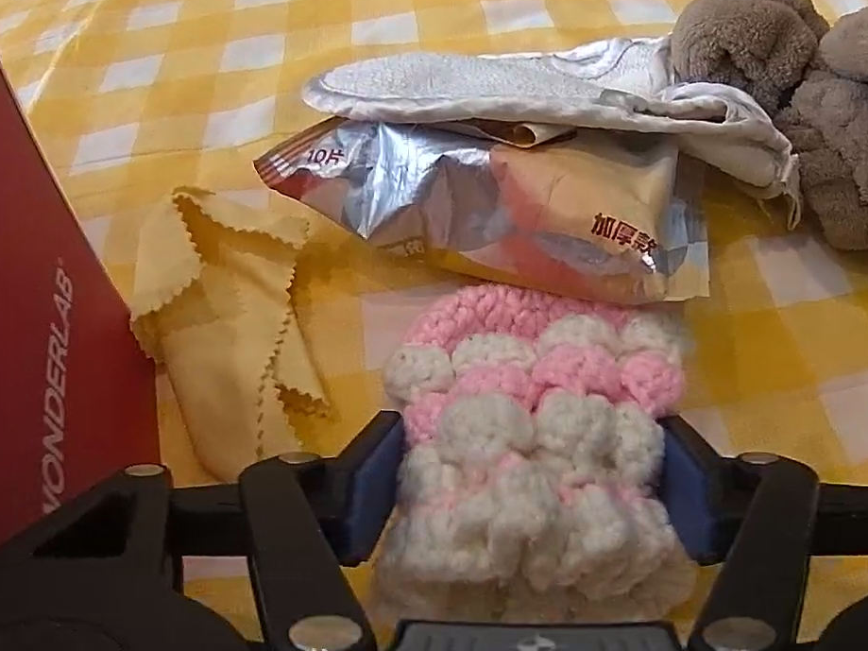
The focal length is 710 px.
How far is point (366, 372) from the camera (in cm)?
19.4
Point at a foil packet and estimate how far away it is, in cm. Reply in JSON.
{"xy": [587, 213], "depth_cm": 16.7}
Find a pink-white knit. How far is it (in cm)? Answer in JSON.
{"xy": [534, 400], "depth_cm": 13.4}
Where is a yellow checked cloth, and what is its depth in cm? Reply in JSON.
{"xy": [156, 63], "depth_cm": 29.8}
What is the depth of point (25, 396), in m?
0.103
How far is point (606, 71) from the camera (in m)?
0.249
